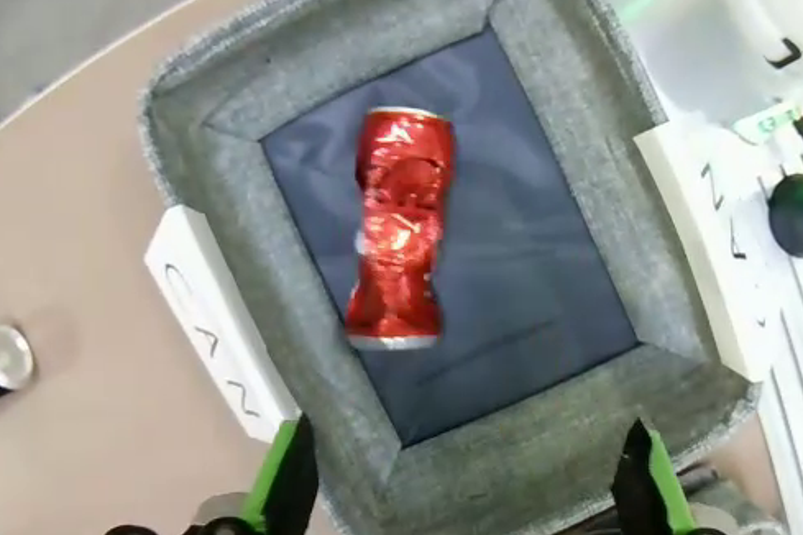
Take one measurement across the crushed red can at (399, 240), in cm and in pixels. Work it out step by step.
Real size: about 12.7 cm
Edges: (392, 349), (409, 108)
Apparent size = sqrt((409 - 392)^2 + (349 - 108)^2) = 242 px
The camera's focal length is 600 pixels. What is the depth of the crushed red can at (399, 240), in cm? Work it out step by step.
Depth = focal length * real size / apparent size = 600 * 12.7 / 242 = 31.5 cm
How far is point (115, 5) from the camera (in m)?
1.204
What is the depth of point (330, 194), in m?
0.351
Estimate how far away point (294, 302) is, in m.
0.346
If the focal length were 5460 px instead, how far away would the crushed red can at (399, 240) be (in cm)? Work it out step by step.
Depth = focal length * real size / apparent size = 5460 * 12.7 / 242 = 286.5 cm
